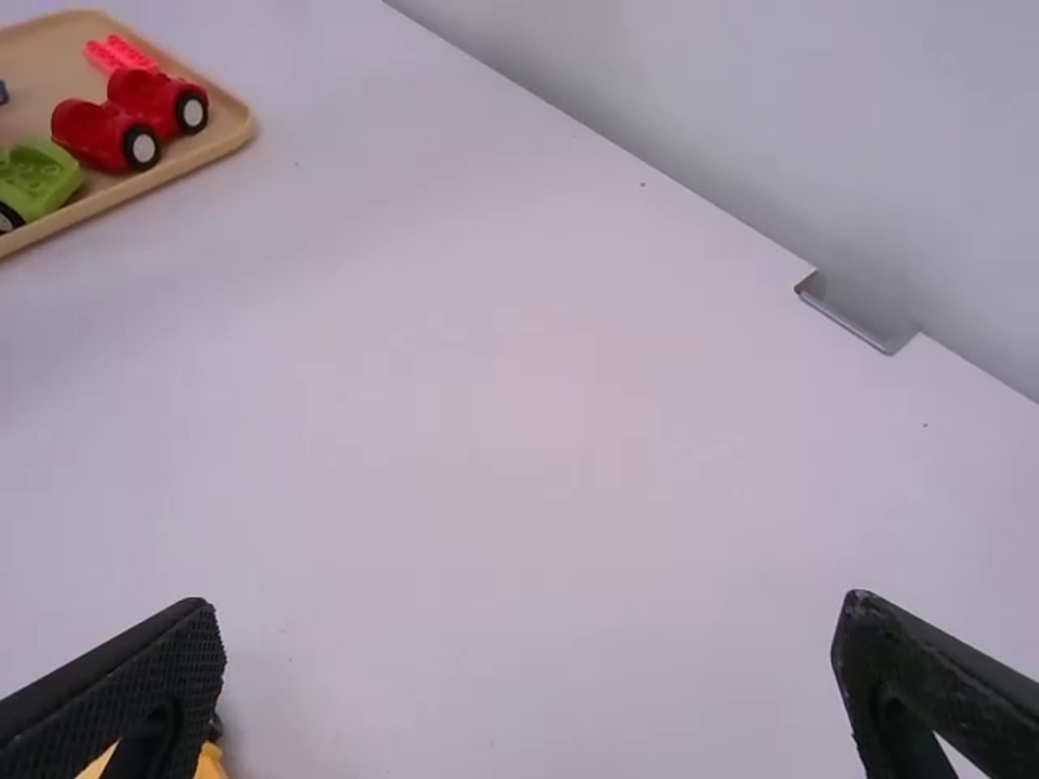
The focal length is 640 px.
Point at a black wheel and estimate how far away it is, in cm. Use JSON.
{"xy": [192, 106], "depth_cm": 43.6}
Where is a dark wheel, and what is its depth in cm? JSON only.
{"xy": [8, 218], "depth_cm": 36.4}
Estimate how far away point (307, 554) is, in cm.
26.6
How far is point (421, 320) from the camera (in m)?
0.347
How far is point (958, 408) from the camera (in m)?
0.321
